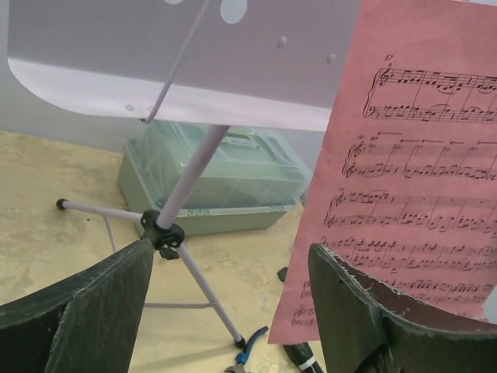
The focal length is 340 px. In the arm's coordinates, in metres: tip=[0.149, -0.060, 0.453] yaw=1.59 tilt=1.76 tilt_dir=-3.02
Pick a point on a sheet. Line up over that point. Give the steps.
Sheet: at (450, 138)
Spot straight below the gripper: below the picture
Offset right in the picture ≈ 0.116 m
Offset up in the picture ≈ 0.088 m
Picture right, in the arm's axes = (cos(yaw), sin(yaw)) = (cos(1.59), sin(1.59)) = (-0.019, 1.000)
Picture up, in the arm's axes = (-sin(yaw), cos(yaw)) = (-1.000, -0.019)
Move = offset right × picture right + offset up × picture up = 0.116 × (-0.019, 1.000) + 0.088 × (-1.000, -0.019) = (-0.090, 0.114) m
Goal = tip + move = (0.149, -0.060) + (-0.090, 0.114) = (0.059, 0.054) m
Distance to move = √((-0.090)² + 0.114²) = 0.145 m
Lined up to begin with (within 0.02 m)? 0.145 ≥ 0.02, so no
